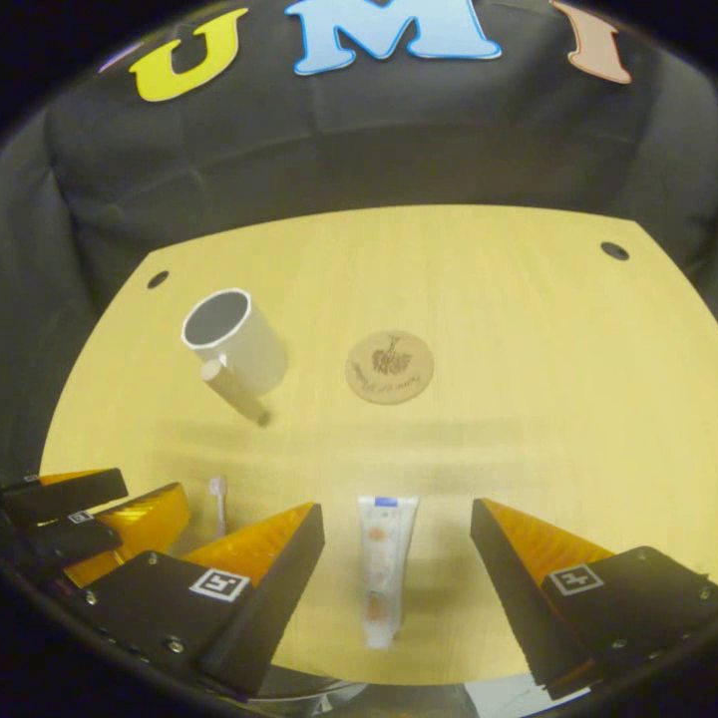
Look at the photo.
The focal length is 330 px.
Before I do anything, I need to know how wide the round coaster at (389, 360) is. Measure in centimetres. 5.8 centimetres
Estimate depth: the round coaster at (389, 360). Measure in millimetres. 219 millimetres
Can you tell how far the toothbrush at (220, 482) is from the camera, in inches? 7.9 inches
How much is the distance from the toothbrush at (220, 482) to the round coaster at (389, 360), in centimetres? 15.2 centimetres
